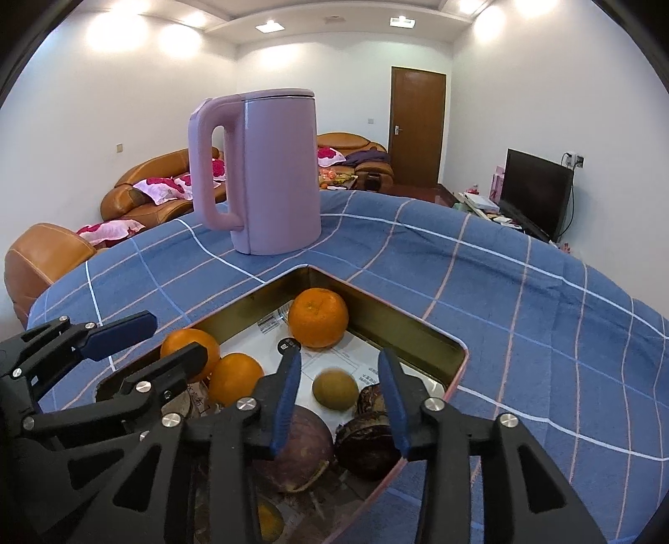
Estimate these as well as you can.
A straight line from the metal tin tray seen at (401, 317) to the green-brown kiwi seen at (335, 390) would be 65 mm long.
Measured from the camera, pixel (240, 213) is 296 mm away.
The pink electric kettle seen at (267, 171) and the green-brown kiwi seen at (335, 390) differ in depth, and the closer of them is the green-brown kiwi.
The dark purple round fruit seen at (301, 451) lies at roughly 93 mm from the camera.
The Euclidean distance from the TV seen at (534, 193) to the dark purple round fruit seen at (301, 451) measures 1808 mm.
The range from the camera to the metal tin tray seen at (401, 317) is 169 mm.
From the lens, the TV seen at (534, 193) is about 1190 mm away.
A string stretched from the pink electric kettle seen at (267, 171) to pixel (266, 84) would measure 4429 mm.
